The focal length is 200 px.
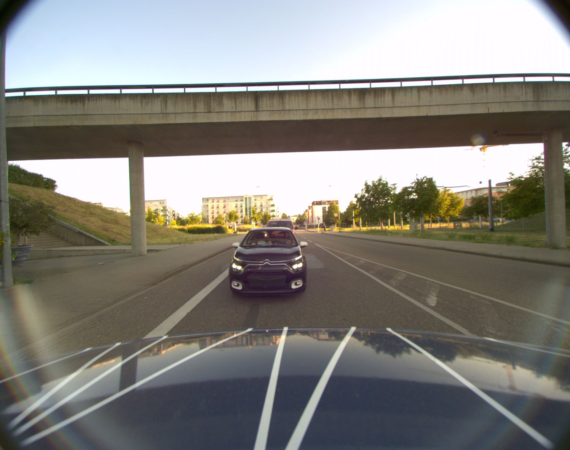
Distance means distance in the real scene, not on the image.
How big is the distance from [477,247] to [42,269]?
21.4 m

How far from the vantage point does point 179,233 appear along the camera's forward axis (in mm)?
29613

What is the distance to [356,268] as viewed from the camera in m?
7.30

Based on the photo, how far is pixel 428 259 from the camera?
354 inches

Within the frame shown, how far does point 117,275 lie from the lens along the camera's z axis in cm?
646

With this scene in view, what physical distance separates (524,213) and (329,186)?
2466cm

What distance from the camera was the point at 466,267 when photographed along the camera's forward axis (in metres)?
7.38

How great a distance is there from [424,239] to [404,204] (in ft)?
15.2

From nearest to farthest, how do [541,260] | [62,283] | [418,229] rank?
[62,283], [541,260], [418,229]

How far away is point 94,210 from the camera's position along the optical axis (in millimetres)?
21495

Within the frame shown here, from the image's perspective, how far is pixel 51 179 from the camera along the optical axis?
20.3 metres

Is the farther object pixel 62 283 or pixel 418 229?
pixel 418 229

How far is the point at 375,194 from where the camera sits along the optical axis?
27206 millimetres

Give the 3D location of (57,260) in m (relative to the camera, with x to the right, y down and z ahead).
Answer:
(-12.51, 1.80, 10.93)

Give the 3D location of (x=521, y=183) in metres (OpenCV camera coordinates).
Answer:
(26.54, -4.94, 22.59)

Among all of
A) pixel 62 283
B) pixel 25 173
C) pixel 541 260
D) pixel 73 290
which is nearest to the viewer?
pixel 73 290

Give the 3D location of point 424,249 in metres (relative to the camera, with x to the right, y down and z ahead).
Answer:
(8.49, 1.38, 12.25)

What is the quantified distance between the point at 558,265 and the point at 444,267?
3.64 m

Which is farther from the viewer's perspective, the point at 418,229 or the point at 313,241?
the point at 418,229

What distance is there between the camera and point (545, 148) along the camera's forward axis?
10000mm

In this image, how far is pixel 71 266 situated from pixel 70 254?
398 cm

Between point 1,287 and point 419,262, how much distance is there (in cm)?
1311
